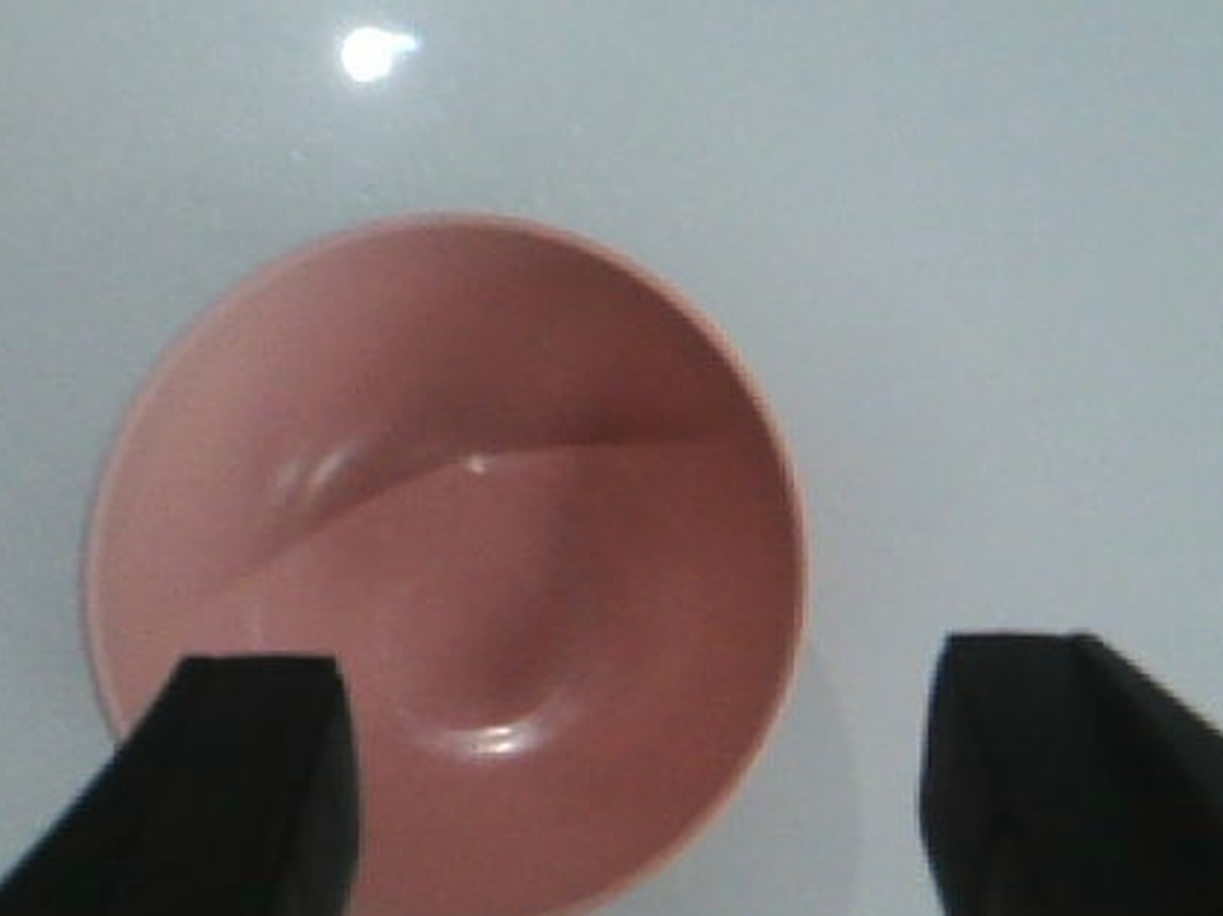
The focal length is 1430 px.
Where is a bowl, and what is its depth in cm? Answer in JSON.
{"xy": [453, 459], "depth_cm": 32.1}
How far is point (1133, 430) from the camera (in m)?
0.338
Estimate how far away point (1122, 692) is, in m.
0.100
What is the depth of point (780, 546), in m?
0.287
